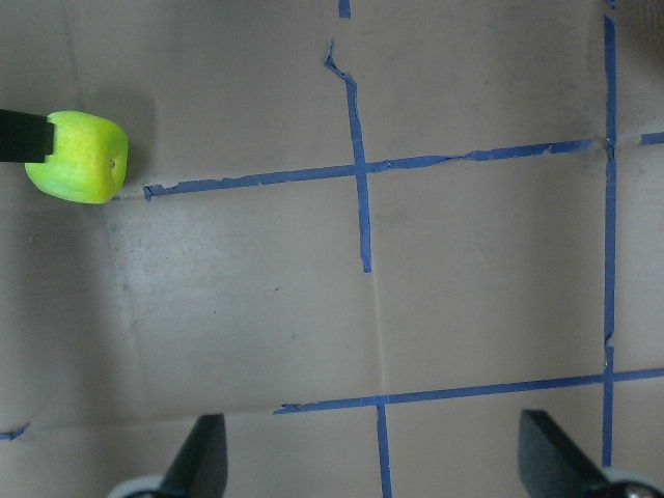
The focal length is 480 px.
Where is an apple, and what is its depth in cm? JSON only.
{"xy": [84, 170], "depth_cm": 38.9}
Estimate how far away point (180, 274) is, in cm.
47.5
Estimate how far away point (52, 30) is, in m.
0.430
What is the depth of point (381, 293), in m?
0.480
